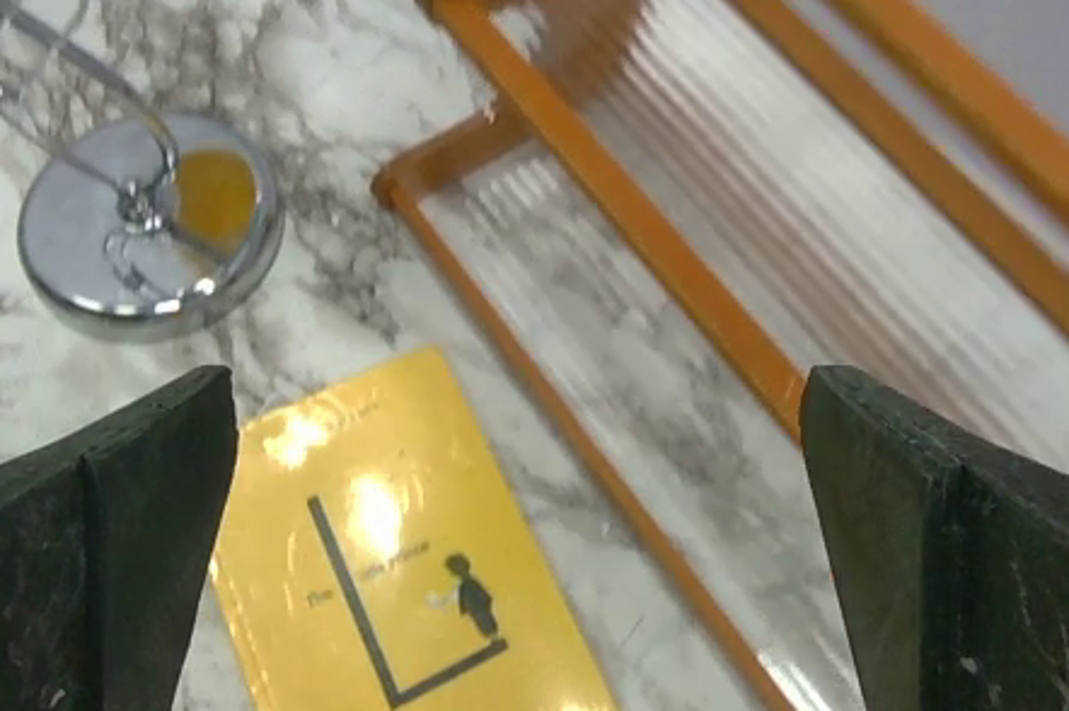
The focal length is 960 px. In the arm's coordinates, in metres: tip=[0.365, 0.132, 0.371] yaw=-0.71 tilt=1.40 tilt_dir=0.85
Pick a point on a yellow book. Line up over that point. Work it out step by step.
Yellow book: pixel (422, 671)
Where the gripper would land: (489, 669)
Offset right in the picture ≈ -0.031 m
Offset up in the picture ≈ 0.000 m
Picture right, in the arm's axes = (cos(yaw), sin(yaw)) = (cos(-0.71), sin(-0.71)) = (0.758, -0.652)
Picture up, in the arm's axes = (-sin(yaw), cos(yaw)) = (0.652, 0.758)
Move = offset right · picture right + offset up · picture up = -0.031 · (0.758, -0.652) + 0.000 · (0.652, 0.758) = (-0.023, 0.020) m
New position = tip + move = (0.365, 0.132) + (-0.023, 0.020) = (0.342, 0.152) m
Distance to move = √((-0.023)² + 0.020²) = 0.030 m
Lined up to begin with (within 0.02 m)? 0.030 ≥ 0.02, so no
